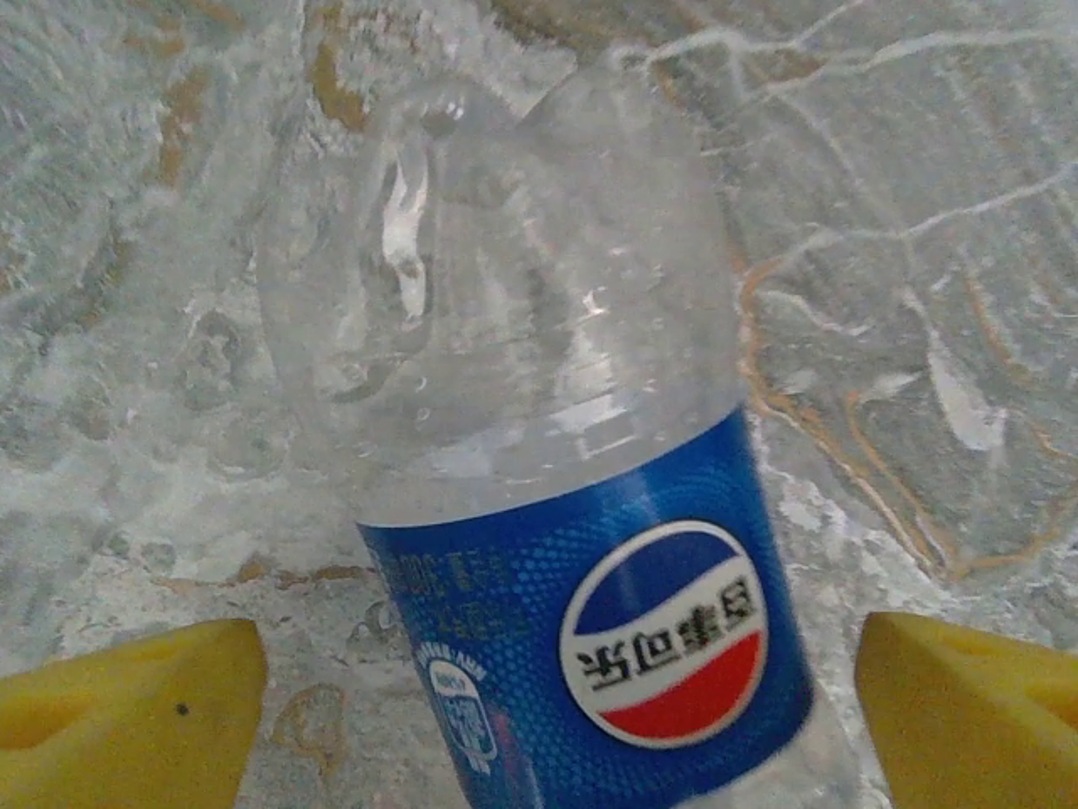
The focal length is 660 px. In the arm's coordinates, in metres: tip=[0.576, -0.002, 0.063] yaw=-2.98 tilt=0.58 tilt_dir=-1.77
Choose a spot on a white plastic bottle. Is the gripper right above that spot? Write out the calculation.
White plastic bottle: pixel (502, 324)
Going straight down, the gripper lands at: (513, 601)
Gap right in the image ≈ -0.003 m
Gap up in the image ≈ 0.055 m
Image right, in the arm's axes = (cos(yaw), sin(yaw)) = (cos(-2.98), sin(-2.98)) = (-0.987, -0.161)
Image up, in the arm's axes = (-sin(yaw), cos(yaw)) = (0.161, -0.987)
Move = gap right × image right + gap up × image up = -0.003 × (-0.987, -0.161) + 0.055 × (0.161, -0.987) = (0.012, -0.054) m
Target = tip + move = (0.576, -0.002) + (0.012, -0.054) = (0.588, -0.056) m
Distance to move = √(0.012² + (-0.054)²) = 0.055 m
Lined up (within 0.02 m)? 0.055 ≥ 0.02, so no
